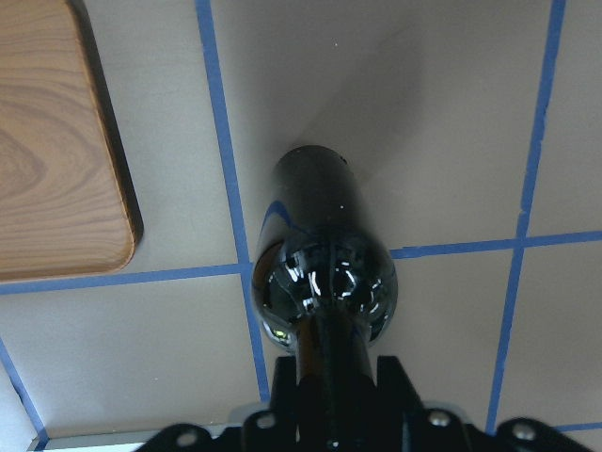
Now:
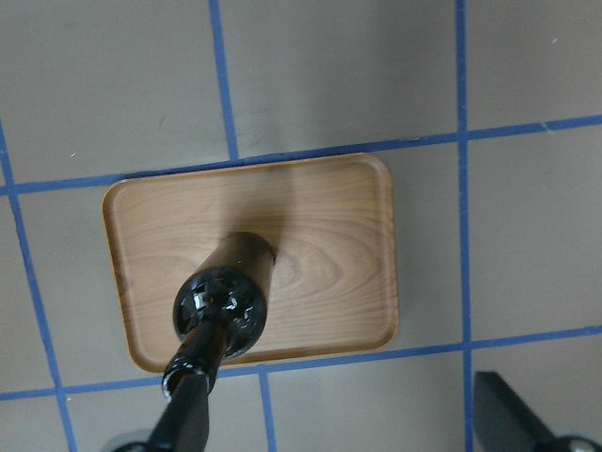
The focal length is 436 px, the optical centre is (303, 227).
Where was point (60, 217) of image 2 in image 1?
out of view
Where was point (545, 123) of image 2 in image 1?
out of view
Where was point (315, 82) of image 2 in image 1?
out of view
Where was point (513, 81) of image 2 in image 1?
out of view
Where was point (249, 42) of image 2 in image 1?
out of view
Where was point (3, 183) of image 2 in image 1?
out of view
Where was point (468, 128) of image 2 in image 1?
out of view
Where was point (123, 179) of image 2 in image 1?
out of view
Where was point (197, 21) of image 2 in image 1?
out of view
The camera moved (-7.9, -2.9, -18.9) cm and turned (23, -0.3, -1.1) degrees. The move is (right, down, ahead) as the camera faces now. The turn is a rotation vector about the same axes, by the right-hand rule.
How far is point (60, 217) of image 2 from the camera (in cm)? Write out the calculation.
Match in image 1: out of view, so can't triangulate
Estimated depth: about 47.4 cm
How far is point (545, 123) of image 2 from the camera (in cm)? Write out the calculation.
Match in image 1: out of view, so can't triangulate
Estimated depth: about 46.1 cm
